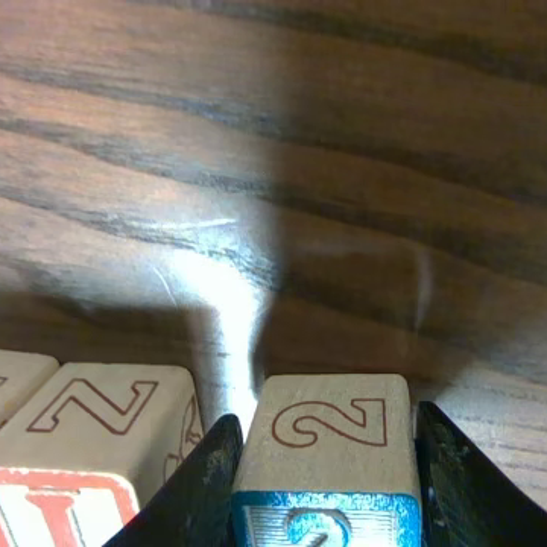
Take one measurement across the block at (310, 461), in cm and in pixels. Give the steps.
Actual size ≈ 2.8 cm
Edge pixels: (242, 461), (414, 461)
Size in pixels = 414 - 242 = 172 px
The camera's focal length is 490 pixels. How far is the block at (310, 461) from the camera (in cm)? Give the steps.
Distance from the camera = focal length · actual size / size in pixels = 490 · 2.8 / 172 = 8.0 cm
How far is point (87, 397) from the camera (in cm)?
9.5
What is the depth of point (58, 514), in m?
0.08
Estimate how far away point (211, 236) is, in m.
0.09
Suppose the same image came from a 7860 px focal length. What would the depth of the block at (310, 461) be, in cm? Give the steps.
Distance from the camera = focal length · actual size / size in pixels = 7860 · 2.8 / 172 = 128.0 cm
